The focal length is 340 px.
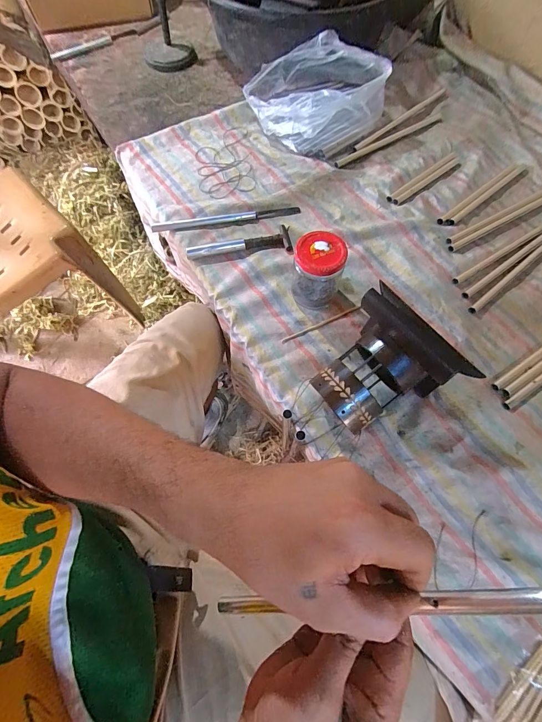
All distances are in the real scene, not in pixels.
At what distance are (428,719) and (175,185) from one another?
30.91 inches

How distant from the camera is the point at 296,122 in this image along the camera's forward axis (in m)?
0.606

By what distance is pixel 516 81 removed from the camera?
63.0cm

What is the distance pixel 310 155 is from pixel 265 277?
28.2 cm

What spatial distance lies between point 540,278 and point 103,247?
43.66 inches

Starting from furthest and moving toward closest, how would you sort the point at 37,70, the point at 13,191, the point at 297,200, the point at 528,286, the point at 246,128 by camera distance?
the point at 37,70, the point at 13,191, the point at 246,128, the point at 297,200, the point at 528,286

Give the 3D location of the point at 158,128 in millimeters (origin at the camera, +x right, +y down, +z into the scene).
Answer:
(-218, -450, 659)

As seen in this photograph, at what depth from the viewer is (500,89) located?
25.48 inches

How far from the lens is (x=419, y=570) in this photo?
168 millimetres

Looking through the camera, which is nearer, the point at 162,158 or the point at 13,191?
the point at 162,158

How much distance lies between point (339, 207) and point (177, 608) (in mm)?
615

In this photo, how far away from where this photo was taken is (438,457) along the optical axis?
406mm

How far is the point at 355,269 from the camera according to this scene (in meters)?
0.526

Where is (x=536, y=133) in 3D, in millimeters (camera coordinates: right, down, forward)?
(485, -418, 624)

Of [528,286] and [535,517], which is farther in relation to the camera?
[528,286]

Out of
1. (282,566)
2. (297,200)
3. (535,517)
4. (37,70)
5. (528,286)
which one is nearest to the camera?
(282,566)

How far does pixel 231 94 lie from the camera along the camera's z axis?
70.2cm

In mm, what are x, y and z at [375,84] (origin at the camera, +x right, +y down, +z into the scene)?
(171, -454, 559)

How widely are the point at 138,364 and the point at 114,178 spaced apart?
35.55 inches

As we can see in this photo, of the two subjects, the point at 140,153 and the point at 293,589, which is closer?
the point at 293,589

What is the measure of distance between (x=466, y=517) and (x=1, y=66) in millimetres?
1708

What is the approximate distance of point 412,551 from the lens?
16.4cm

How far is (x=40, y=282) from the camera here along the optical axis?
719 millimetres
